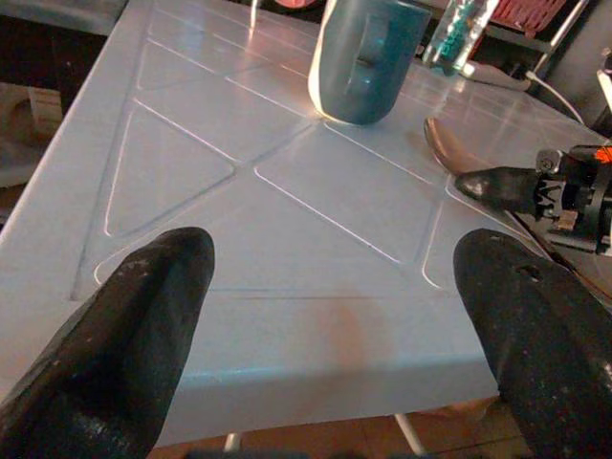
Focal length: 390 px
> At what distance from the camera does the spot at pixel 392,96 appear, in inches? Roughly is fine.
approximately 12 inches
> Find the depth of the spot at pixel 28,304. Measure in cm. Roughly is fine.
approximately 11 centimeters
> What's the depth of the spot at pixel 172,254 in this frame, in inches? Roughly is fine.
approximately 3 inches
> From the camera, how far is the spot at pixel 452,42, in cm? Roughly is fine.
approximately 67 centimeters
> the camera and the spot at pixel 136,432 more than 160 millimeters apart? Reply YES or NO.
NO
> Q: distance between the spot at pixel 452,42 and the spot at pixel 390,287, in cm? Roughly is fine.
approximately 64 centimeters
